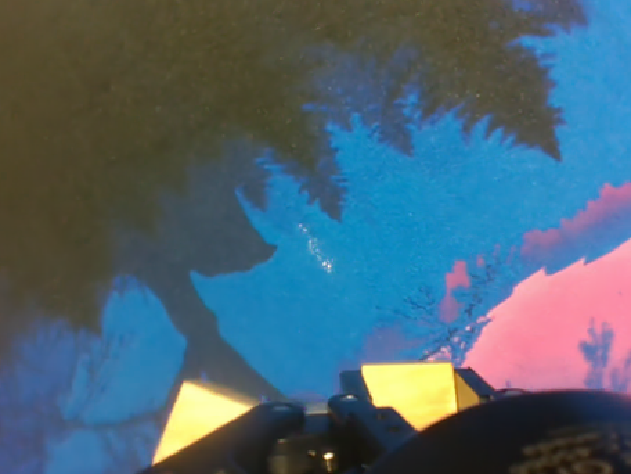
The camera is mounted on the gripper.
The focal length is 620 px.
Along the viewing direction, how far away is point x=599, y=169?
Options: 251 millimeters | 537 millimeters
251 millimeters

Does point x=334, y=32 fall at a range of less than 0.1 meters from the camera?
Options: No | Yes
No

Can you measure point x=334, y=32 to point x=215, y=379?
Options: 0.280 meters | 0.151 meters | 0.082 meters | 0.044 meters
0.151 meters

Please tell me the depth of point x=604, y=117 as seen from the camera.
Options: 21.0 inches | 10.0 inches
10.0 inches

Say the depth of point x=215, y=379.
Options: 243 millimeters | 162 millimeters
243 millimeters

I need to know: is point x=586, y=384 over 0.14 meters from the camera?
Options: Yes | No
Yes

